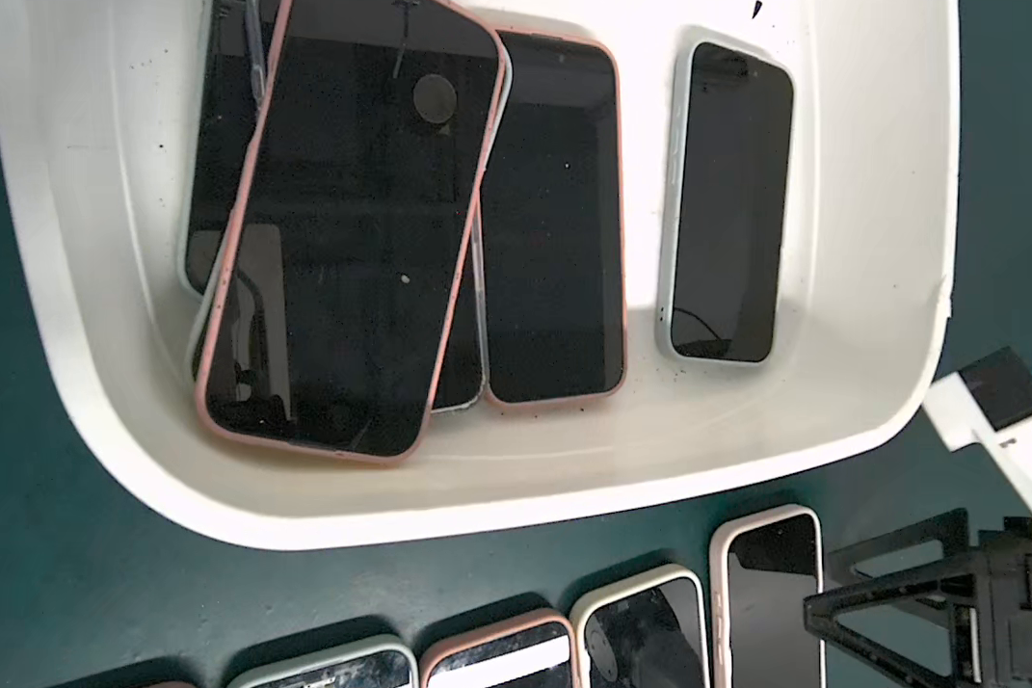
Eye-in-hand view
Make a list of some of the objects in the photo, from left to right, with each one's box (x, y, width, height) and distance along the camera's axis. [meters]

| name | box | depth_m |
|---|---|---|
| black smartphone | [432, 264, 55, 146] | 0.260 |
| black smartphone | [480, 30, 144, 374] | 0.281 |
| black smartphone | [661, 41, 133, 322] | 0.326 |

